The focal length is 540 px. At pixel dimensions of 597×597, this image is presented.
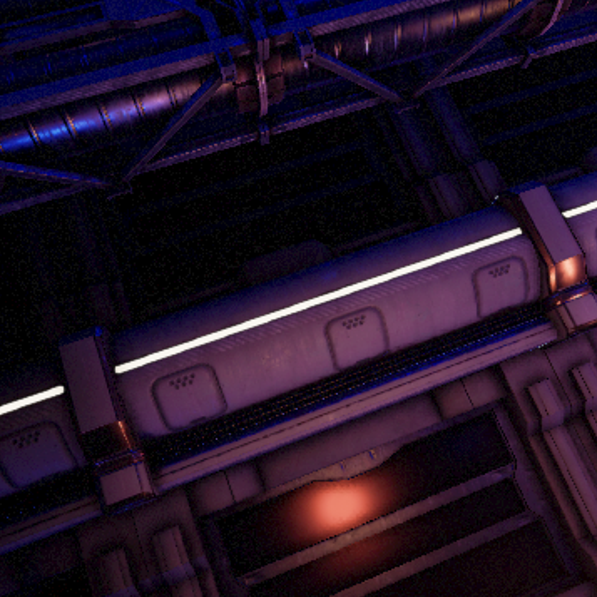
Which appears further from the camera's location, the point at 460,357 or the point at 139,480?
the point at 460,357

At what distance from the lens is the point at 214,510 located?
5.74 metres

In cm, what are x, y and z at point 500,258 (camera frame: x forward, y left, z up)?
(577, -219, 42)

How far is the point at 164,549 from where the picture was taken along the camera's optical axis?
5347 mm

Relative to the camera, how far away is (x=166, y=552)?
534cm

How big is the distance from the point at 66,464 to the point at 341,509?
3041 millimetres

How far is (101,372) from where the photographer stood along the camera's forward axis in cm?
512

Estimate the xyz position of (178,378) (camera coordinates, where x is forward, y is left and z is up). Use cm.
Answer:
(522, 117, -80)

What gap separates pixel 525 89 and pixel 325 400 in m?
5.72

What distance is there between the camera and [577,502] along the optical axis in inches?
230

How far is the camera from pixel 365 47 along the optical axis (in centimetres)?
411

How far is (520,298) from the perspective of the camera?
5939 millimetres

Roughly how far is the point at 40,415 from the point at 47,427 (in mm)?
128

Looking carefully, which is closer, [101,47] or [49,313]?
[101,47]

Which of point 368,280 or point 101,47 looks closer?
point 101,47

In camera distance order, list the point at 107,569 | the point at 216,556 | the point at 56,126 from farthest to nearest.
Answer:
the point at 216,556 → the point at 107,569 → the point at 56,126

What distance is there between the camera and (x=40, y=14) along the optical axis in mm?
3834

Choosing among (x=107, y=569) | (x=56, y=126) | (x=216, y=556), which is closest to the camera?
(x=56, y=126)

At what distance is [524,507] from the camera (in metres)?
6.15

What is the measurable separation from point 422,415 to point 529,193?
9.23ft

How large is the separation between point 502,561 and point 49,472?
5.02 meters

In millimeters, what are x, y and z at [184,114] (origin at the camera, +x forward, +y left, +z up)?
(3757, 784, 1263)

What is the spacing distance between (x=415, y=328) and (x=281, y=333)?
4.74 ft
